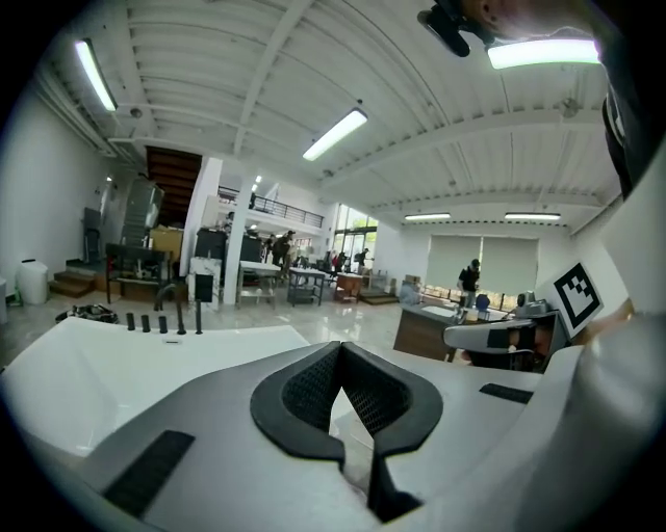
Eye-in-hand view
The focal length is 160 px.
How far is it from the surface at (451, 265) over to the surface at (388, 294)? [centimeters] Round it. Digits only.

239

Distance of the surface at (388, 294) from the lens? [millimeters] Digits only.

5511

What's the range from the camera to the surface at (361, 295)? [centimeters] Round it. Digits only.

484

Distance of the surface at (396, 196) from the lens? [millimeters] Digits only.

3696

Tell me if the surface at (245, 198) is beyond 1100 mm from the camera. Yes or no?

yes

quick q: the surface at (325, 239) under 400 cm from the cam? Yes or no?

no

